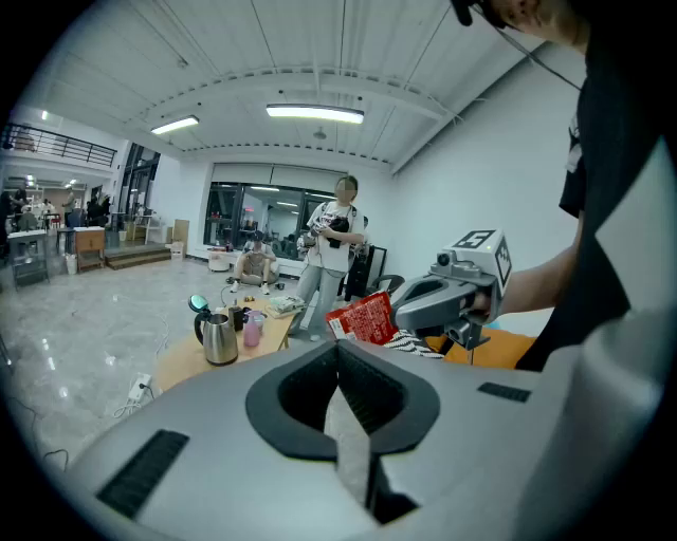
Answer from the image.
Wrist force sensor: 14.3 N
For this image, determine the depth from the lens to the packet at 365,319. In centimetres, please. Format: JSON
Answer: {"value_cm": 15}
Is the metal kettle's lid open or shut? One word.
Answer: Open
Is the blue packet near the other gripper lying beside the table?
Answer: No blue packet there; it's red.
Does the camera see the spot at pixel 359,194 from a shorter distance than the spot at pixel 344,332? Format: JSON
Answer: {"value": false}
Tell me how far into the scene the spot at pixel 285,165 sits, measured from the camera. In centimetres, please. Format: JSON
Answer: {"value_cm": 334}
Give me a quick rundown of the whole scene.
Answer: A large white room with a shiny tiled floor and strip lights on the ceiling. A low wooden table holds a metal kettle and other small items, with a second gripper device held by someone on the right. One person stands behind the table and another sits low near the windows.
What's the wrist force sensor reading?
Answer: 14.3 N
